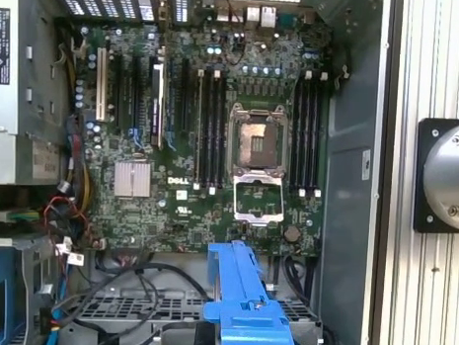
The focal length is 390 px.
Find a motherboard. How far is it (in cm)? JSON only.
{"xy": [202, 119], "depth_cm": 50.3}
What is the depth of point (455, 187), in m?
0.507
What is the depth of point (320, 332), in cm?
44.5
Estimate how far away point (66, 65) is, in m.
0.468
